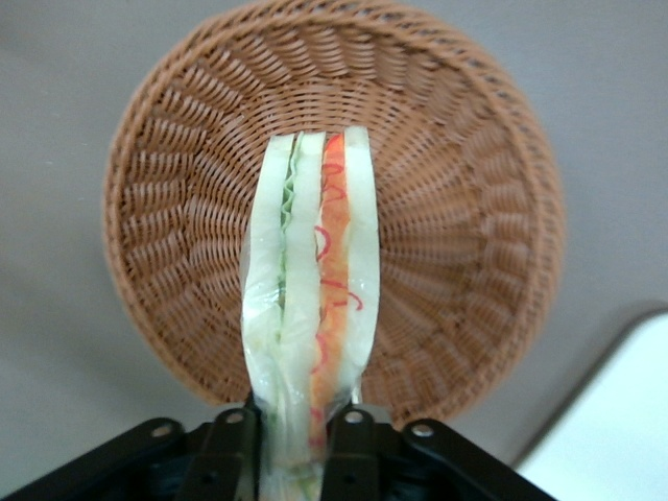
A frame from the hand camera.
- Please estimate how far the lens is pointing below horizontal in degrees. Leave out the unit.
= 73
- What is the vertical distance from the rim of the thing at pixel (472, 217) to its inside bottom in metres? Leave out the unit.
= 0.046
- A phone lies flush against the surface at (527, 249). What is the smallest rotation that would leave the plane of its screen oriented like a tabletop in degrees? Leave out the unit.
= 67
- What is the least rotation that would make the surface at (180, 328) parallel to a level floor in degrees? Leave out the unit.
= 60
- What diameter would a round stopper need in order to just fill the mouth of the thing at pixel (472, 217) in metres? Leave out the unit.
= 0.264
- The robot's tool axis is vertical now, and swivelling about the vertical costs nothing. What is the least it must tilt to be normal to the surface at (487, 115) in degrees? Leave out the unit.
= 68
